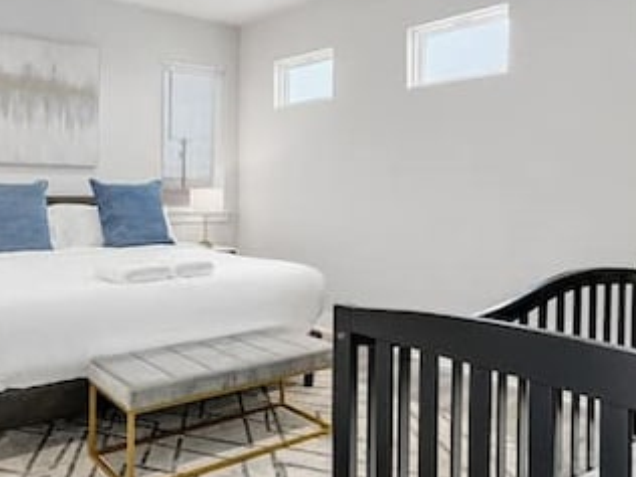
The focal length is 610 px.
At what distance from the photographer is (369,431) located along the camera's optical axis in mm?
1072

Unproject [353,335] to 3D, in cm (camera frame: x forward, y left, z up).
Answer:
(106, -5, -16)

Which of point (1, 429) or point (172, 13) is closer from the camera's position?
point (1, 429)

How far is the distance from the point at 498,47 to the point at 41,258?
3.11 m

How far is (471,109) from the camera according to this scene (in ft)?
13.1

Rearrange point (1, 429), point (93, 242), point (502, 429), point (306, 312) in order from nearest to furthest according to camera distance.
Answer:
point (502, 429) < point (1, 429) < point (306, 312) < point (93, 242)

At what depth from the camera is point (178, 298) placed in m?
2.92

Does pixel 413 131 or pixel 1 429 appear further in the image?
pixel 413 131

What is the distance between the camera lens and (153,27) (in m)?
5.15

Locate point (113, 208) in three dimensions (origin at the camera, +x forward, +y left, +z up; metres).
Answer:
(4.27, 1.49, 0.22)

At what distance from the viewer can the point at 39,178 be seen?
4556mm

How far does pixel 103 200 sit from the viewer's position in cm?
429

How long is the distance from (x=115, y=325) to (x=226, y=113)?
3398 millimetres

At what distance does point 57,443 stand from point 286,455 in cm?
104

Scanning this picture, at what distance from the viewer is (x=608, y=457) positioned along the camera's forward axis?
742 mm

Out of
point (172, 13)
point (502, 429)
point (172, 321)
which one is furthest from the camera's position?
point (172, 13)

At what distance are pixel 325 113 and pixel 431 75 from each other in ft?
3.18

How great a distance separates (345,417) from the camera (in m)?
1.07

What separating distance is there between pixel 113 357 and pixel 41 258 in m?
1.23

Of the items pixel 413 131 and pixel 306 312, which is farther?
pixel 413 131

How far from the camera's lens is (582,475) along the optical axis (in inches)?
61.4

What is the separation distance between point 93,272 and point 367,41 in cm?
269

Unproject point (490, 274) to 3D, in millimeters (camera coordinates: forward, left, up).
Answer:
(3949, -1032, -212)
